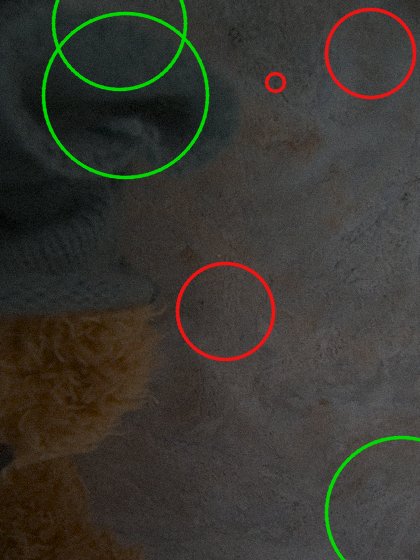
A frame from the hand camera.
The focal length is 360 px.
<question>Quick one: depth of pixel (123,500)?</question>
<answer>0.179 m</answer>
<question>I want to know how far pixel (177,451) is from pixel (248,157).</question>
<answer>0.143 m</answer>
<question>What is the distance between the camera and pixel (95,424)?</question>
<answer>0.088 m</answer>
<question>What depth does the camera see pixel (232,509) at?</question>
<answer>0.178 m</answer>
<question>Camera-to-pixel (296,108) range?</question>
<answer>0.158 m</answer>
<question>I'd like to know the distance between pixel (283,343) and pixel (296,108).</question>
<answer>0.098 m</answer>
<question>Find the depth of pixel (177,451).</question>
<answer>0.176 m</answer>
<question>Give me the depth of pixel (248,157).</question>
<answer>0.161 m</answer>
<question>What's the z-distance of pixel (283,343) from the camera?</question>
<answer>0.168 m</answer>
